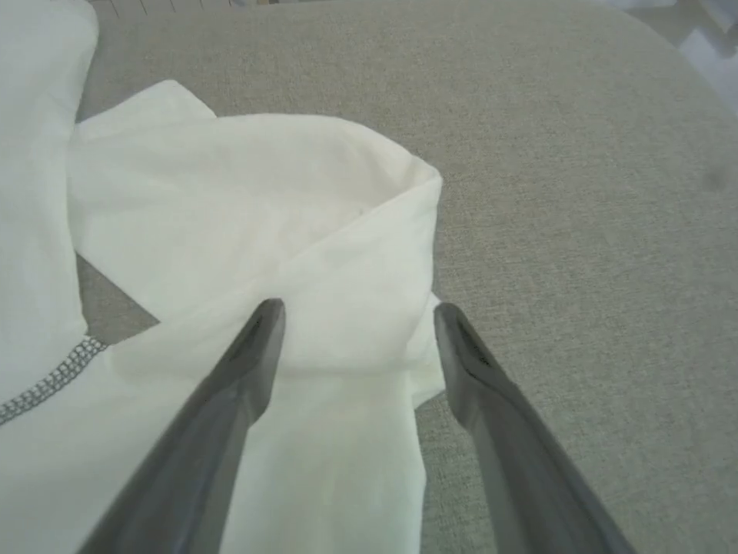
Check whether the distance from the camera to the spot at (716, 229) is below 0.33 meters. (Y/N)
Y

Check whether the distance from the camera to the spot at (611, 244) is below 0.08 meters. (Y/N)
N

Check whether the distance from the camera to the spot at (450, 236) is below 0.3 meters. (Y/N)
Y

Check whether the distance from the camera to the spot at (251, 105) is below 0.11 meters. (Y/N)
N

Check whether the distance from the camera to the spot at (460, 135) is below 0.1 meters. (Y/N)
N

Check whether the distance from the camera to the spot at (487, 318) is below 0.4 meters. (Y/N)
Y

